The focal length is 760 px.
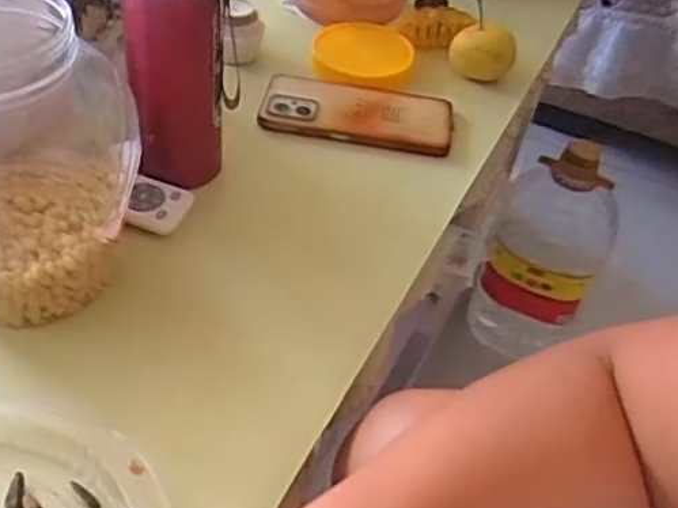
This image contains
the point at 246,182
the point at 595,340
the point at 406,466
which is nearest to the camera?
the point at 406,466

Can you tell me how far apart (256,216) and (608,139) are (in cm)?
106.2

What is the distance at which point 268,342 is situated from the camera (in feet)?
1.65

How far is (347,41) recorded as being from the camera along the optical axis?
0.70 meters

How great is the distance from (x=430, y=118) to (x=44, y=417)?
0.39 meters

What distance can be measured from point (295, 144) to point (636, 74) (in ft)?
2.95

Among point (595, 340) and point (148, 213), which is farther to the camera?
point (148, 213)

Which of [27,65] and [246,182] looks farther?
[246,182]

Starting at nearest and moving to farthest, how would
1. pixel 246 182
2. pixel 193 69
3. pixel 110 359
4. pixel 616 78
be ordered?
pixel 110 359 → pixel 193 69 → pixel 246 182 → pixel 616 78

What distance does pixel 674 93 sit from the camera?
131.7 cm

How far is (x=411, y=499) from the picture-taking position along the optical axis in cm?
31.0

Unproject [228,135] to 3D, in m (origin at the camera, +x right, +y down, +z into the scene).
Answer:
(-0.089, -0.096, 0.606)

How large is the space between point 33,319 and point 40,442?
81 mm

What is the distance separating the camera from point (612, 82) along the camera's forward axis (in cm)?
130.3

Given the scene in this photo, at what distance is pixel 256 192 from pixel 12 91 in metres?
0.24

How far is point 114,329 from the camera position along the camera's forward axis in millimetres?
482

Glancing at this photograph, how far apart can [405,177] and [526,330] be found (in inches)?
20.73

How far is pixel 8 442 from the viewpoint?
0.41 metres

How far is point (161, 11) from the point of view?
0.47 meters

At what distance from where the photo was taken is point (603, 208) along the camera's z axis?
105.3cm

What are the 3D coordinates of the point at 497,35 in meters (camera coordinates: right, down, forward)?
(0.145, -0.200, 0.689)

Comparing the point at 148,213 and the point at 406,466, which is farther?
the point at 148,213

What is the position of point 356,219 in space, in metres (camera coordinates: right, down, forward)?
(0.013, -0.027, 0.575)
